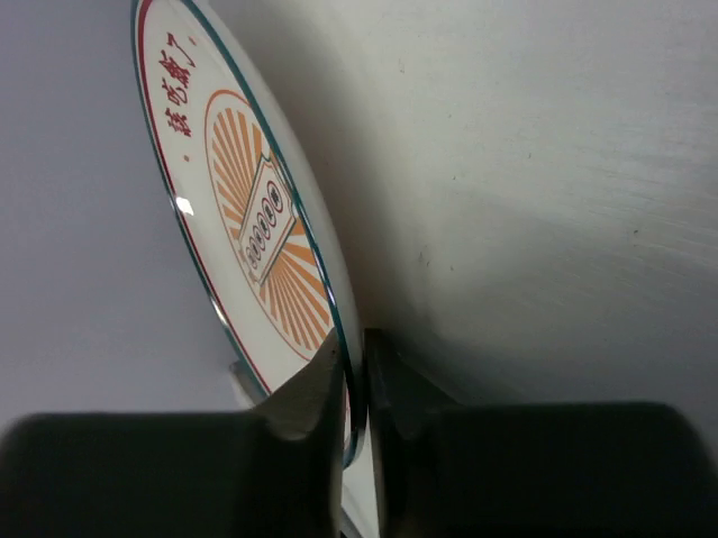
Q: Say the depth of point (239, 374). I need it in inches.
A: 18.1 in.
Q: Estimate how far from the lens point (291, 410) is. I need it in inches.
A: 3.2 in.
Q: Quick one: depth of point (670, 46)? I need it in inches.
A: 2.0 in.
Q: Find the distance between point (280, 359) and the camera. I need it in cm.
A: 22.8 cm.
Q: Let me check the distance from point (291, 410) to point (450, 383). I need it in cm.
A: 5.1 cm.
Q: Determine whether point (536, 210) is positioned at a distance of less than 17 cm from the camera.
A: Yep.
